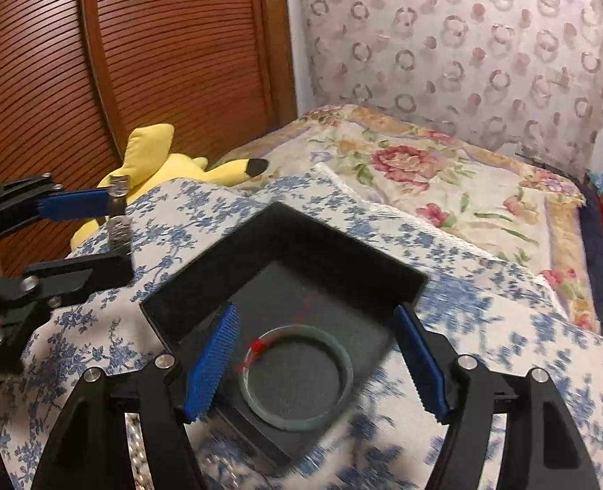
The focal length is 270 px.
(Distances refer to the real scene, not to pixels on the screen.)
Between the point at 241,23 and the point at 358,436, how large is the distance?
1248 mm

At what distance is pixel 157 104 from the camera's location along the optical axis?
0.708 metres

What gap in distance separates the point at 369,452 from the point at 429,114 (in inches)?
78.02

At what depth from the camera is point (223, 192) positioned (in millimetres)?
333

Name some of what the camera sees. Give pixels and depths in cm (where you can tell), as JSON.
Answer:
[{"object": "black box", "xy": [286, 237], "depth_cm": 21.6}, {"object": "green jade bangle", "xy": [300, 378]}]

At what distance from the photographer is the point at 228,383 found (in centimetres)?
16.3

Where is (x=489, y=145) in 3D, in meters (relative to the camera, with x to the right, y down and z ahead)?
(1.292, -0.685, 1.446)

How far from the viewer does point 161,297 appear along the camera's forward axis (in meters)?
0.159

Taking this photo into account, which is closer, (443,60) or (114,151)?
(114,151)

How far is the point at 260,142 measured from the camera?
1001 millimetres

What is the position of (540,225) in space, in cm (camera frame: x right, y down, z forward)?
(74.3, -5.7, 59.9)

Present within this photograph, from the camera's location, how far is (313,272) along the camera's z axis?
0.214 m

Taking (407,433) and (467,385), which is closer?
(467,385)

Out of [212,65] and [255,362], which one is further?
[212,65]

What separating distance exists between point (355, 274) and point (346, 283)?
0.046 ft

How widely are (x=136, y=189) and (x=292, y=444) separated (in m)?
0.612

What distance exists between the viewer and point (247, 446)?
0.435ft

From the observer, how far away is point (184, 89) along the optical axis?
76.7cm
